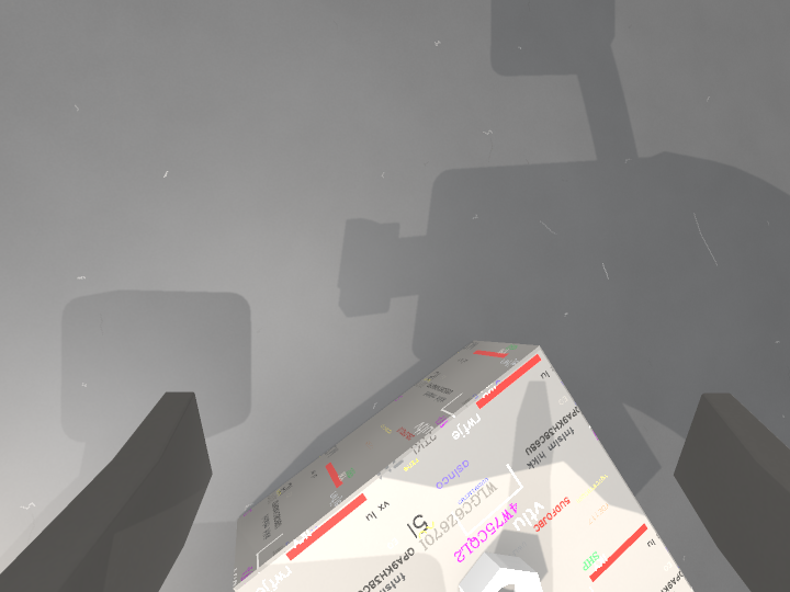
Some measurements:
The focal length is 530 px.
remaining stroke from the fingertips to the box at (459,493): 28 mm
hand-cam up/down offset from the gripper's centerline to the box: 47 mm down
the point at (363,277) left/right of gripper: Left
forward gap from the jaw tips along the gripper's axis to the point at (363,277): 98 mm
end effector centering move for the point at (499,475): 20 mm to the right; 46 mm down
gap fingertips the point at (645,284): 162 mm
remaining stroke from the fingertips to the point at (499,475): 33 mm
